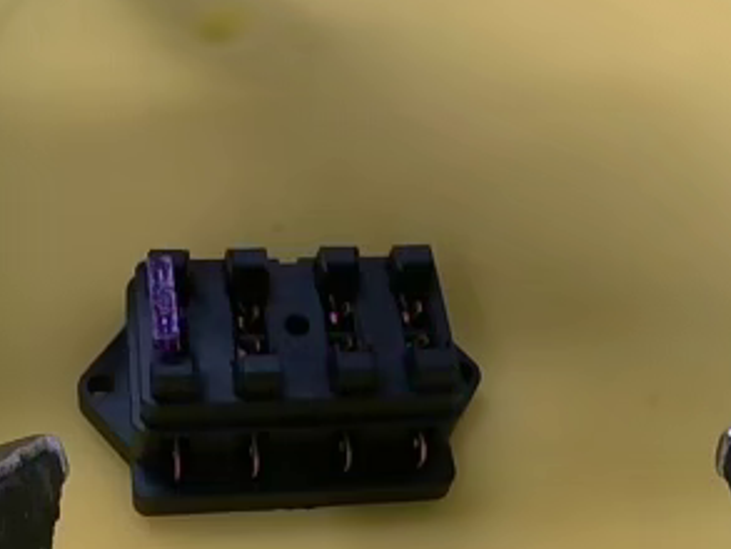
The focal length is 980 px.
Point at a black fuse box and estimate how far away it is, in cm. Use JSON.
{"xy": [263, 380], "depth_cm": 17.8}
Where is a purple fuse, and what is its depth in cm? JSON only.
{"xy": [163, 268], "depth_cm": 18.8}
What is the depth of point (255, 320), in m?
0.19
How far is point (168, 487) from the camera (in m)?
0.19
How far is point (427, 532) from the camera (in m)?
0.20
